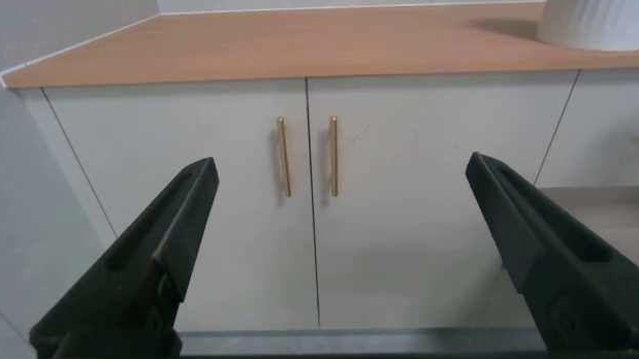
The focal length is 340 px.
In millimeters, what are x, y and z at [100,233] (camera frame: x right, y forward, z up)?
(-437, 665, -109)

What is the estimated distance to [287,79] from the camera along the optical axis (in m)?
0.487

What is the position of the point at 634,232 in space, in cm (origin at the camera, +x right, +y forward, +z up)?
(65.0, 68.3, -11.0)

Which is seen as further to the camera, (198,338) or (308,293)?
(198,338)

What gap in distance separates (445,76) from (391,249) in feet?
1.194

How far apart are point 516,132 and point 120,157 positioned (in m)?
0.660

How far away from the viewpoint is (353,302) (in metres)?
0.808

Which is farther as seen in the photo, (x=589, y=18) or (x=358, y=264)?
(x=358, y=264)

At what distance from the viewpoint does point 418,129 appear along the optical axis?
21.15 inches

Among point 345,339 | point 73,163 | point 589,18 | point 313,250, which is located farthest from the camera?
point 345,339

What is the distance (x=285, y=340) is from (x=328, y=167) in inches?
24.93

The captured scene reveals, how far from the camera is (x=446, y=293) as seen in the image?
790mm

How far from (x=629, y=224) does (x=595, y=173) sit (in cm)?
18.4

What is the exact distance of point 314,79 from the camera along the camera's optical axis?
0.487 metres

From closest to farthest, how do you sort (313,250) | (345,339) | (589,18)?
(589,18), (313,250), (345,339)

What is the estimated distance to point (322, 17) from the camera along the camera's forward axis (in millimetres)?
821

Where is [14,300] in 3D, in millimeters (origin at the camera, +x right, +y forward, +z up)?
(-452, 492, -180)

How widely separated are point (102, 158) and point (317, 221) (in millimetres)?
392

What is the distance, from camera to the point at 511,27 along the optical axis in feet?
2.149

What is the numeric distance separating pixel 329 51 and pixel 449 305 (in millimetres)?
660

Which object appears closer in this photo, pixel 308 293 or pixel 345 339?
pixel 308 293

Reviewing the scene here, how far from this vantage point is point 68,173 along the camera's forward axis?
1.918 feet

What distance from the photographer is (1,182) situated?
1.566 ft
